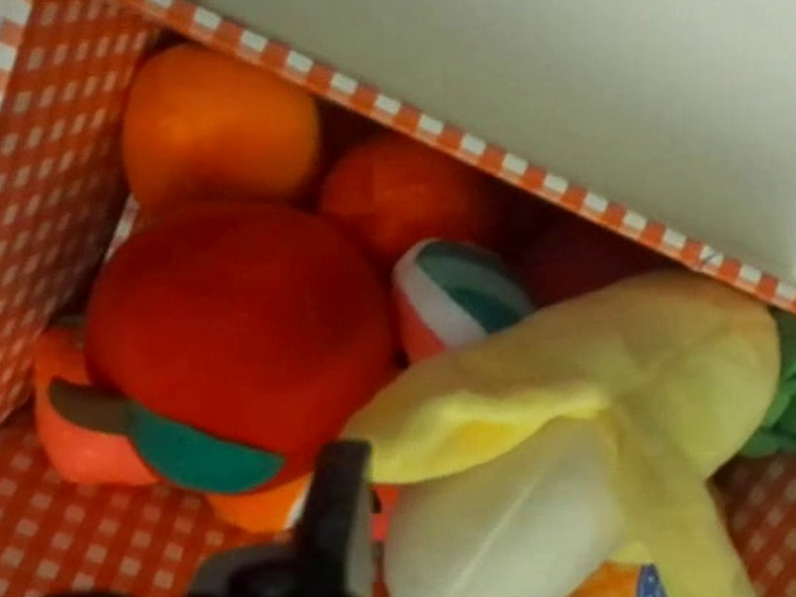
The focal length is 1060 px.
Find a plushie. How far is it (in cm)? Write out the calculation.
Location: (240, 337)
Edges: (151, 469), (317, 215)
Size in the image = sqrt((317 - 151)^2 + (469 - 215)^2) = 303 px
Physical size: about 7.8 cm
Depth = focal length * physical size / size in the image = 1060 * 7.8 / 303 = 27.3 cm
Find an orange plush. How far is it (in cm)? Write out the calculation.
Location: (220, 125)
Edges: (123, 131), (317, 116)
Size in the image = sqrt((317 - 123)^2 + (131 - 116)^2) = 195 px
Physical size: about 5.3 cm
Depth = focal length * physical size / size in the image = 1060 * 5.3 / 195 = 28.8 cm
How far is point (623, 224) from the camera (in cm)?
25.4
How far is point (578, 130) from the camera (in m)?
0.34
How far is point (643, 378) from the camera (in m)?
0.25
